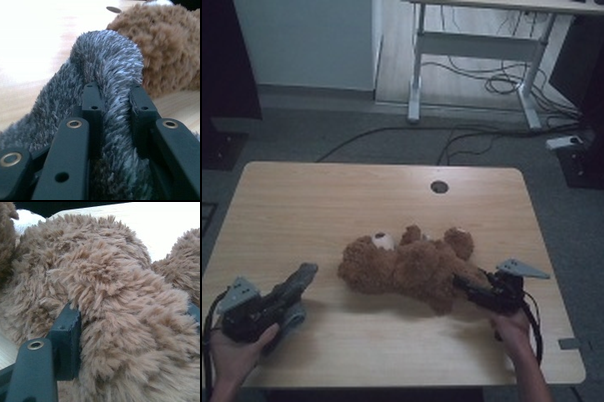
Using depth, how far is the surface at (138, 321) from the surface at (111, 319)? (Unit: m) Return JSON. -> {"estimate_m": 0.012}
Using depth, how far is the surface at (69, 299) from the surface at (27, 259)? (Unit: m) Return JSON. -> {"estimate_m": 0.057}
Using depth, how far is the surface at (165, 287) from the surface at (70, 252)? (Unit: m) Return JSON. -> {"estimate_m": 0.062}
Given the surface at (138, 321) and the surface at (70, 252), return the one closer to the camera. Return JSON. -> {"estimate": "surface at (138, 321)"}
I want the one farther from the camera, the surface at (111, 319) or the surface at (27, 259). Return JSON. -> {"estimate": "surface at (27, 259)"}
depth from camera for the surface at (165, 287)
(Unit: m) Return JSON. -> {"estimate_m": 0.087}
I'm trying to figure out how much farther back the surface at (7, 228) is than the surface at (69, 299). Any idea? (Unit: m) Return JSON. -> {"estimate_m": 0.038}
